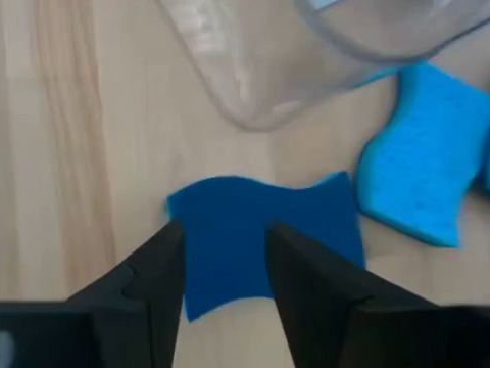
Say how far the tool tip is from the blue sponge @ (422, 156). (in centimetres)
16.8 centimetres.
